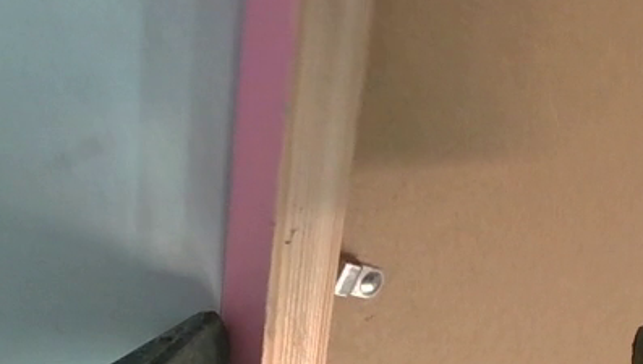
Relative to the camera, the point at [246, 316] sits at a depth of 14.7cm.
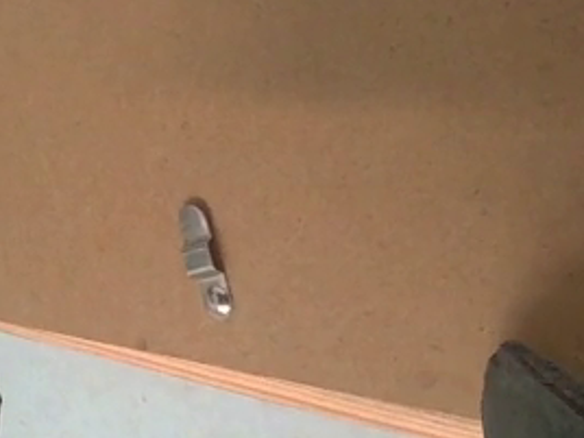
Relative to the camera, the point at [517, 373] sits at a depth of 13.4cm.
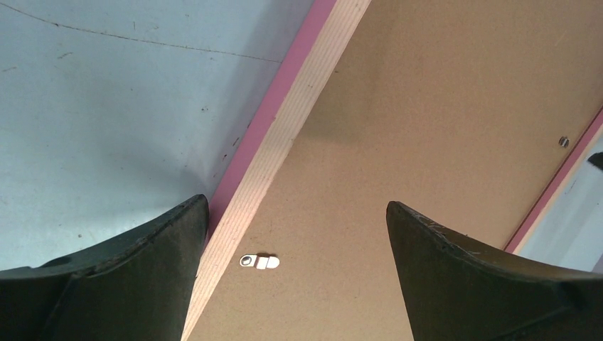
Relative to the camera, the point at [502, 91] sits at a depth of 22.4cm.
